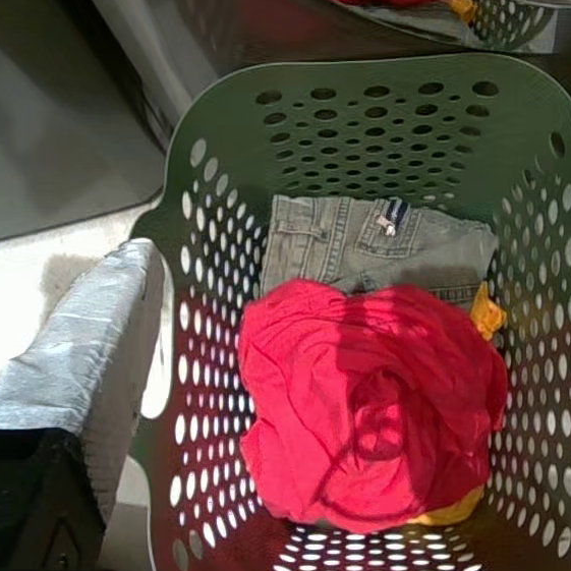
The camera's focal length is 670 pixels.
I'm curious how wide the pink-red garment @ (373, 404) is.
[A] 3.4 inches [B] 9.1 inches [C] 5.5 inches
[B] 9.1 inches
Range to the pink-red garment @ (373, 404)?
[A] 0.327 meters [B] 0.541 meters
[B] 0.541 meters
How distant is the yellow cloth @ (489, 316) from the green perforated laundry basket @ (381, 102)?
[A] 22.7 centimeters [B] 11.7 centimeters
[A] 22.7 centimeters
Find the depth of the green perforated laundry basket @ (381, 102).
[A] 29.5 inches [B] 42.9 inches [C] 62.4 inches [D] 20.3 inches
[D] 20.3 inches
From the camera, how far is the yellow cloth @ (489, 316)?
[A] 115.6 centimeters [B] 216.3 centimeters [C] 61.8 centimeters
[C] 61.8 centimeters
